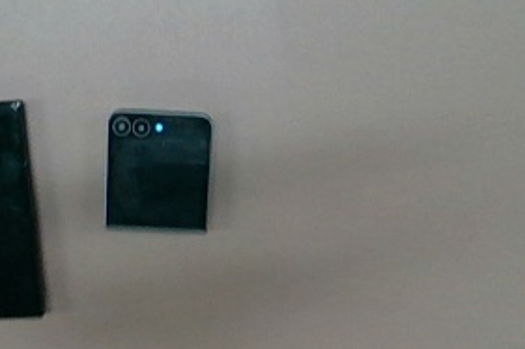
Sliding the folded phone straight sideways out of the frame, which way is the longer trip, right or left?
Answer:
Right.
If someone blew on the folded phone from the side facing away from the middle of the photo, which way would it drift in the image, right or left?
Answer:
Right.
